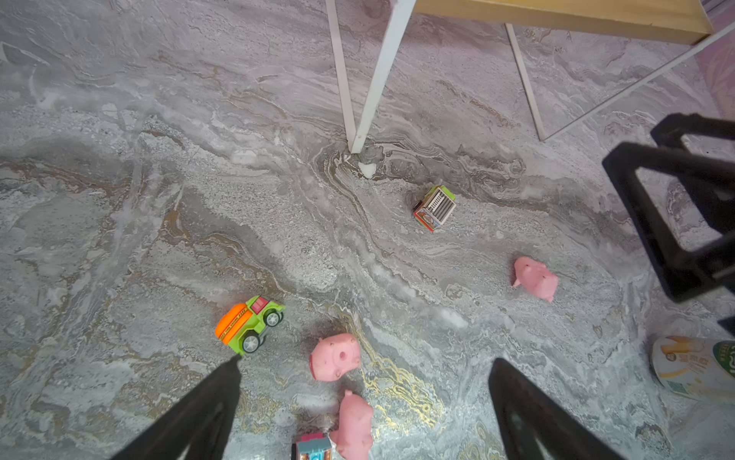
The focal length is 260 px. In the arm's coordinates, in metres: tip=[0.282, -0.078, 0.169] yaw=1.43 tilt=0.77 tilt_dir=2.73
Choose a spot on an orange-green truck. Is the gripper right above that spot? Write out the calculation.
Orange-green truck: at (249, 325)
Where the gripper would land: (322, 329)
Gap right in the image ≈ -0.062 m
Gap up in the image ≈ 0.006 m
Image right, in the arm's axes = (cos(yaw), sin(yaw)) = (cos(1.43), sin(1.43)) = (0.140, 0.990)
Image up, in the arm's axes = (-sin(yaw), cos(yaw)) = (-0.990, 0.140)
Move = gap right × image right + gap up × image up = -0.062 × (0.140, 0.990) + 0.006 × (-0.990, 0.140) = (-0.015, -0.061) m
New position = tip + move = (0.282, -0.078) + (-0.015, -0.061) = (0.267, -0.139) m
Length of the move = √((-0.015)² + (-0.061)²) = 0.063 m
Lined up (within 0.02 m)? 0.063 ≥ 0.02, so no
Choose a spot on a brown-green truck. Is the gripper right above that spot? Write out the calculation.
Brown-green truck: at (434, 208)
Where the gripper would land: (322, 329)
Gap right in the image ≈ 0.104 m
Gap up in the image ≈ 0.108 m
Image right, in the arm's axes = (cos(yaw), sin(yaw)) = (cos(1.43), sin(1.43)) = (0.140, 0.990)
Image up, in the arm's axes = (-sin(yaw), cos(yaw)) = (-0.990, 0.140)
Move = gap right × image right + gap up × image up = 0.104 × (0.140, 0.990) + 0.108 × (-0.990, 0.140) = (-0.092, 0.118) m
New position = tip + move = (0.282, -0.078) + (-0.092, 0.118) = (0.190, 0.040) m
Length of the move = √((-0.092)² + 0.118²) = 0.150 m
Lined up (within 0.02 m)? 0.150 ≥ 0.02, so no
